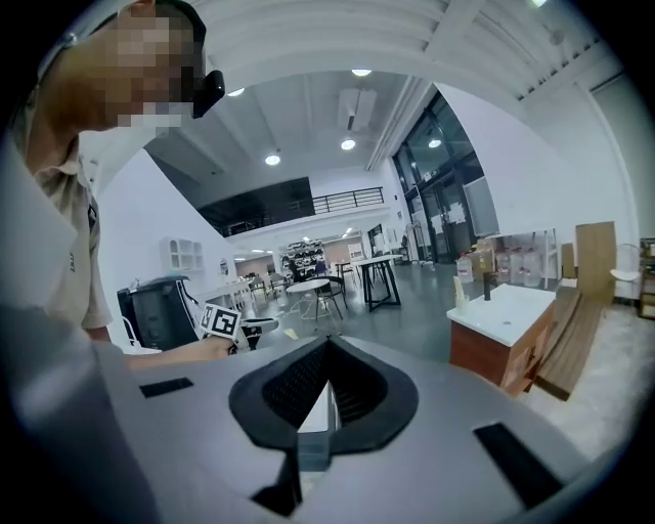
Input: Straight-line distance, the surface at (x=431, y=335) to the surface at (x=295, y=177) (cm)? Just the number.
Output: 750
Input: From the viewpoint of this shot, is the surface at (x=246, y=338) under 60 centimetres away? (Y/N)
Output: Y.
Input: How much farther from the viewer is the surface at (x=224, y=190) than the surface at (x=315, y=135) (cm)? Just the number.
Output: 86
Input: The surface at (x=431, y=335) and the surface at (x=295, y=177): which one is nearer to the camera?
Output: surface at (x=431, y=335)
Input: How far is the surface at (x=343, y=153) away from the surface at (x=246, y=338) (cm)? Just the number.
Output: 839
